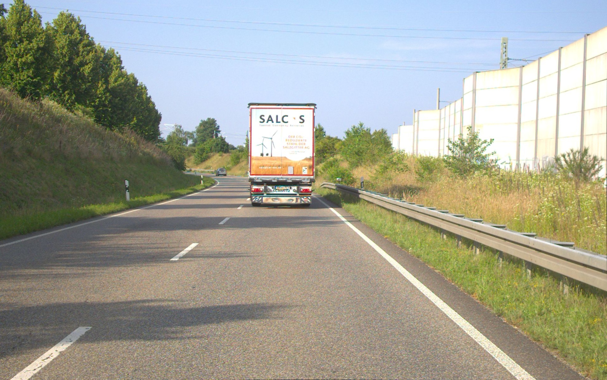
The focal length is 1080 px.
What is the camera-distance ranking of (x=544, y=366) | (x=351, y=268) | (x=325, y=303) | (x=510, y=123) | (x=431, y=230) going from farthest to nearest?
(x=510, y=123) > (x=431, y=230) > (x=351, y=268) > (x=325, y=303) > (x=544, y=366)

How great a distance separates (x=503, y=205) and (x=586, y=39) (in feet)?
71.1

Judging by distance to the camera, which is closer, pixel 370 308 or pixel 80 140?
pixel 370 308

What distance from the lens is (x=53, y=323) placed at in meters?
10.4

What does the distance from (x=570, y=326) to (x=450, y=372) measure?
241 cm

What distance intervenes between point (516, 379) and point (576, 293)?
4956 millimetres

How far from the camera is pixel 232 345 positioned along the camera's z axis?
934 cm

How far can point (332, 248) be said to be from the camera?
20616 mm

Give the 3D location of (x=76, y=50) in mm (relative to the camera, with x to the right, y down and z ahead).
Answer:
(-16604, -9935, 79987)

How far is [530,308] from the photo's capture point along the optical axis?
11.4 m

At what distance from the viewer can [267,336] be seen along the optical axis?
32.1 ft

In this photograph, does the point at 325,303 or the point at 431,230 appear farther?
the point at 431,230

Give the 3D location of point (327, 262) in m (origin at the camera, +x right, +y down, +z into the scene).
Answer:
(0.42, 1.22, 17.36)

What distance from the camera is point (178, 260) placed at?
17.6m

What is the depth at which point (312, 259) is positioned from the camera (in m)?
18.0

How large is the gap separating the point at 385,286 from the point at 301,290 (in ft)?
4.02

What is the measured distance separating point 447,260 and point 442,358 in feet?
28.5

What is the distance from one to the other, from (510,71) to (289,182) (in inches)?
843

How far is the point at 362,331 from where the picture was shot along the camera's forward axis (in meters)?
10.2

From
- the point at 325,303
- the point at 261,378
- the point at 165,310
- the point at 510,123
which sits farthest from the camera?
the point at 510,123

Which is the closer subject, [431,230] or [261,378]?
[261,378]

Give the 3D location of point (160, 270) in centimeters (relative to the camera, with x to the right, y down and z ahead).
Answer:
(-206, 123, 1578)

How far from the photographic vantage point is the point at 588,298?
1119 centimetres
